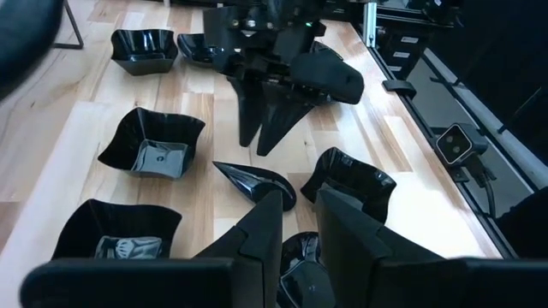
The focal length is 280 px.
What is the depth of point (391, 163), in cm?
37.8
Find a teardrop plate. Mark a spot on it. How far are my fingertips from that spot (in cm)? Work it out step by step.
Where the fingertips would meet: at (301, 205), depth ≈ 11.0 cm
Teardrop plate: at (257, 181), depth ≈ 30.1 cm
Ahead = object depth - fingertip depth = 30.1 - 11.0 = 19.1 cm
Right of the fingertips ≈ -3.0 cm
Down from the fingertips ≈ 0.8 cm
Total distance = √(ahead² + right² + down²) = √(19.1² + (-3.0)² + 0.8²) = 19.4 cm
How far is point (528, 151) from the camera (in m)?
1.712
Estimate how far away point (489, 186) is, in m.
0.357
